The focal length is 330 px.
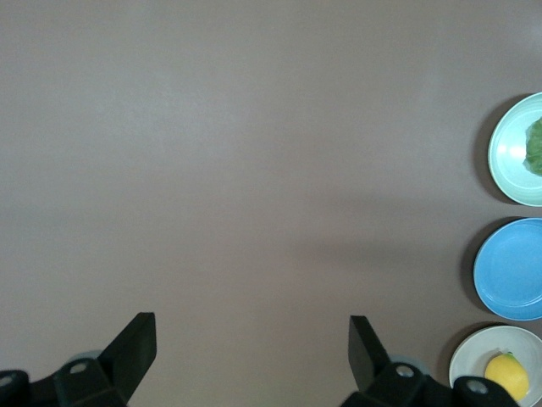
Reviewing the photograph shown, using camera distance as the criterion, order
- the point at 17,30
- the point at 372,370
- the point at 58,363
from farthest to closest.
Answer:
the point at 58,363, the point at 17,30, the point at 372,370

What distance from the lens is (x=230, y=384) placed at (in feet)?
2.18

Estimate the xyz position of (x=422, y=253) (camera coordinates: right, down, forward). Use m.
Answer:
(0.281, 0.087, 0.619)

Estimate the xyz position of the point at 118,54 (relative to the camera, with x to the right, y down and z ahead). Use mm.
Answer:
(-269, -265, 566)

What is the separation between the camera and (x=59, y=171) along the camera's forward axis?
59.8cm

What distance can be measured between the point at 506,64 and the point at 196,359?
79.2 cm

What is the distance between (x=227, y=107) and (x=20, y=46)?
1.212 ft

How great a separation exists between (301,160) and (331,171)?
58mm

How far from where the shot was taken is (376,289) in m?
0.63

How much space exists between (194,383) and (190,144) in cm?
47.8

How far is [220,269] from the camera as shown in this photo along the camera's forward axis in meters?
0.63

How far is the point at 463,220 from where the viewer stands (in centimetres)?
60.9

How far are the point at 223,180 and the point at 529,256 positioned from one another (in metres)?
0.59

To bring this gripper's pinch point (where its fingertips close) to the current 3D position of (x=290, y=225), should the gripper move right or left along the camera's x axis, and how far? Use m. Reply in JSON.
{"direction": "right", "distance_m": 0.042}

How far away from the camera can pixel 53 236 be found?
617mm

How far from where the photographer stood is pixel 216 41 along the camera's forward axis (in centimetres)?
56.3

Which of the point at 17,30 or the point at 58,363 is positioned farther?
the point at 58,363

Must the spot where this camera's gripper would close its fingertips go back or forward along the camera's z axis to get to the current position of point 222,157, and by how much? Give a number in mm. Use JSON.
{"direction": "forward", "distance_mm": 430}

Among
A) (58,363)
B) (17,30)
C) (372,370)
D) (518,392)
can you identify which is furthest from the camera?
(58,363)

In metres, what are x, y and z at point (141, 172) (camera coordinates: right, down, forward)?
(-0.242, -0.063, 0.598)

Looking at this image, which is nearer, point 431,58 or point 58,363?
point 431,58

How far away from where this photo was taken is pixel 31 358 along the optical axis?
2.154 ft

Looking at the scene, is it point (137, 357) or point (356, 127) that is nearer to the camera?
point (137, 357)

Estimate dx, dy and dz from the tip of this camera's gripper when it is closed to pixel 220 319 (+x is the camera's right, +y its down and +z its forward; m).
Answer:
(-0.094, 0.157, 0.478)

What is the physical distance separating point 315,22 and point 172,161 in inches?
13.68

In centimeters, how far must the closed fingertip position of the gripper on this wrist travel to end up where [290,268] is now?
46.6

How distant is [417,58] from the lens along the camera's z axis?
1.854 ft
